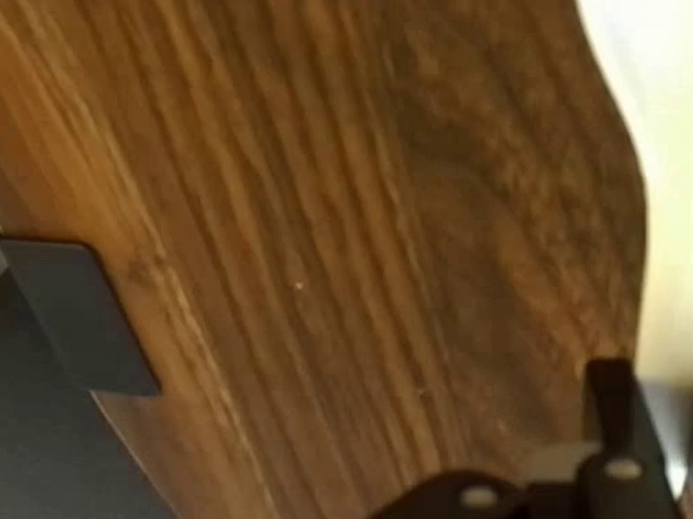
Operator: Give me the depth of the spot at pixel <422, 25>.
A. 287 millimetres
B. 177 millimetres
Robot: B. 177 millimetres
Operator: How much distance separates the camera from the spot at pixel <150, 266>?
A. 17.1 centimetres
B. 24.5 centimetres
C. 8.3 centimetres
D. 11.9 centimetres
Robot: B. 24.5 centimetres
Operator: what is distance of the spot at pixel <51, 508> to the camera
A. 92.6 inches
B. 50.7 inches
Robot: B. 50.7 inches
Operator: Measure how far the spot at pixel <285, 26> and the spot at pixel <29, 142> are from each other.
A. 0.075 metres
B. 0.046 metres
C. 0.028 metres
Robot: A. 0.075 metres
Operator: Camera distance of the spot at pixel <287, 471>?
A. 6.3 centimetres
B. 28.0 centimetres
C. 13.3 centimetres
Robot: B. 28.0 centimetres
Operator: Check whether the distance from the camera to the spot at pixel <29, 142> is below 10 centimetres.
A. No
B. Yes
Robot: A. No
